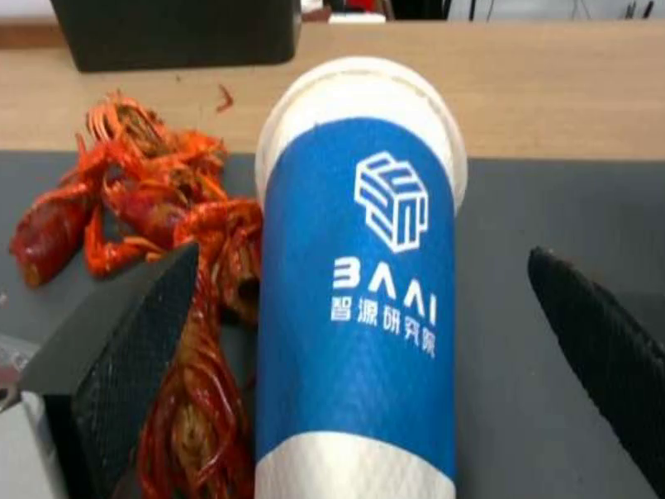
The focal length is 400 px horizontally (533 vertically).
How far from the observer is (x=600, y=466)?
19.8cm

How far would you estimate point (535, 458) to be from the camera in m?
0.202

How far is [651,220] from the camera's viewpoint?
32.3 centimetres

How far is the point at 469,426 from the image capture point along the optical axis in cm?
21.6

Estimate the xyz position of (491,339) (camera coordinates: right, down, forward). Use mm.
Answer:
(101, 43, 258)

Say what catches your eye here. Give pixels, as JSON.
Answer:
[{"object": "blue-white paper cup", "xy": [355, 286]}, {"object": "red crayfish shells", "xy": [135, 186]}]

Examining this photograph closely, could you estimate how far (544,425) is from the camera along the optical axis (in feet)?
0.703

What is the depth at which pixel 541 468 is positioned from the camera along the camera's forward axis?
199 millimetres

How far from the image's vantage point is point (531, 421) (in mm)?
216

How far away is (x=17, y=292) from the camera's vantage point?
281 millimetres
